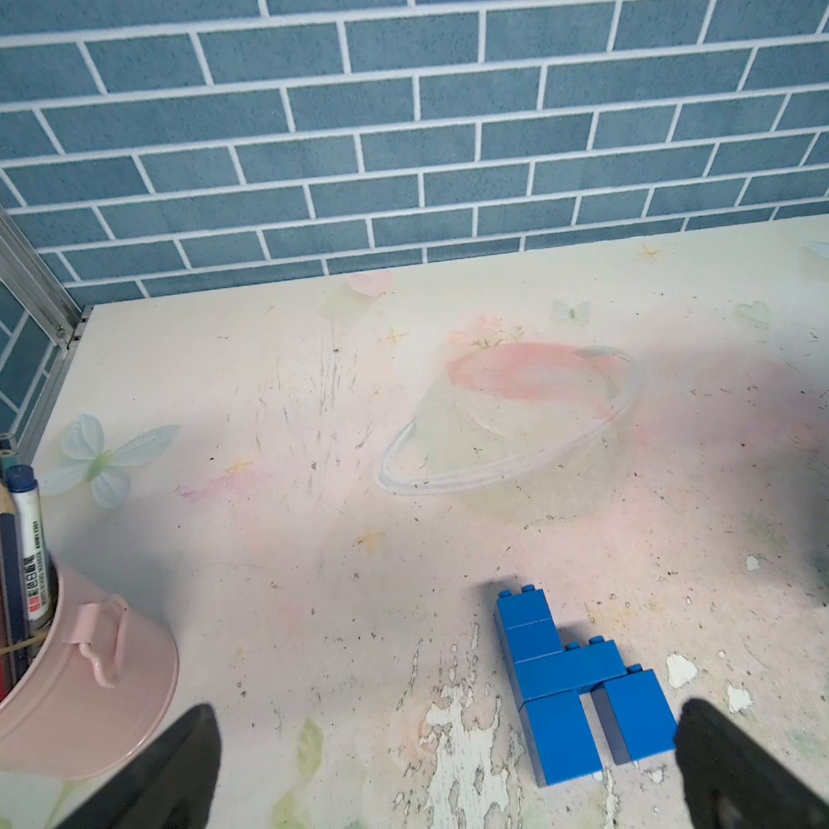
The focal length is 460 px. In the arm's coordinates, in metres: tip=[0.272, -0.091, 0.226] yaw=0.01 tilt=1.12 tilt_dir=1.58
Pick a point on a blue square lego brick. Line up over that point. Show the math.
Blue square lego brick: pixel (561, 744)
Spot straight below the gripper: (446, 782)
Offset right in the picture ~ 0.063 m
Offset up in the picture ~ 0.014 m
Picture right, in the arm's axes = (cos(yaw), sin(yaw)) = (cos(0.01), sin(0.01)) = (1.000, 0.010)
Picture up, in the arm's axes = (-sin(yaw), cos(yaw)) = (-0.010, 1.000)
Move = offset right * picture right + offset up * picture up = 0.063 * (1.000, 0.010) + 0.014 * (-0.010, 1.000) = (0.063, 0.015) m
Goal = tip + move = (0.272, -0.091) + (0.063, 0.015) = (0.335, -0.076) m
Length of the move = sqrt(0.063**2 + 0.015**2) = 0.065 m
Lined up to begin with (within 0.02 m)? 0.065 >= 0.02, so no
